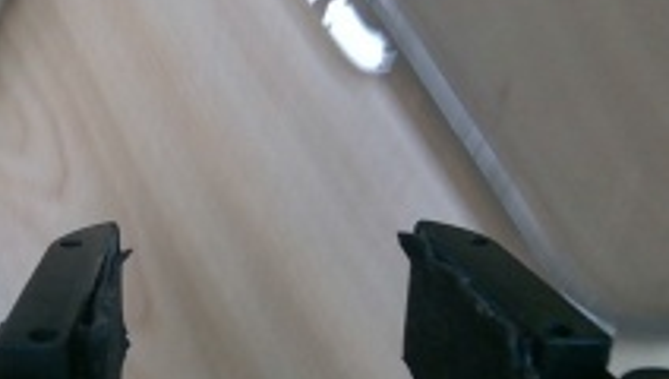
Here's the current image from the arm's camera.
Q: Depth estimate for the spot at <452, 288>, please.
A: About 9 cm from the camera.
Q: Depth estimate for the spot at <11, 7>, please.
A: About 15 cm from the camera.
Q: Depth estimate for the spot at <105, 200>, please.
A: About 15 cm from the camera.
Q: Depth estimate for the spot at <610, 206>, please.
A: About 18 cm from the camera.
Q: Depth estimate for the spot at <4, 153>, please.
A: About 15 cm from the camera.
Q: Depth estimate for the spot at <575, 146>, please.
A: About 18 cm from the camera.
